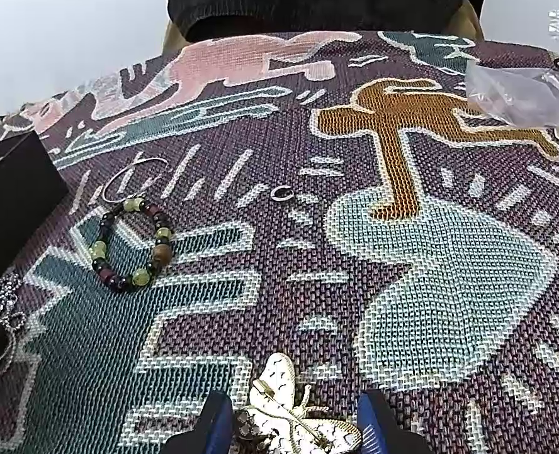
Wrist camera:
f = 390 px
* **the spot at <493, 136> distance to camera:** 22.8 cm.
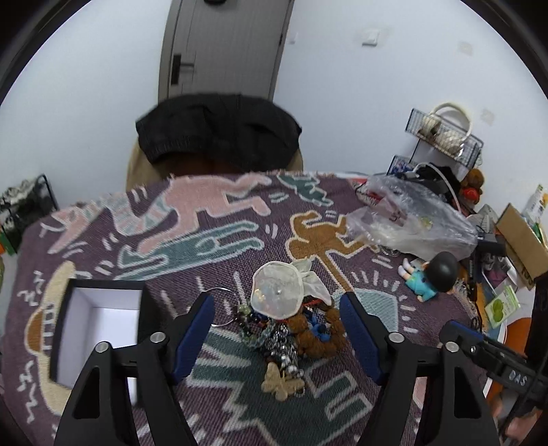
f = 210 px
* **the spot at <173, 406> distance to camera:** 4.1 cm.
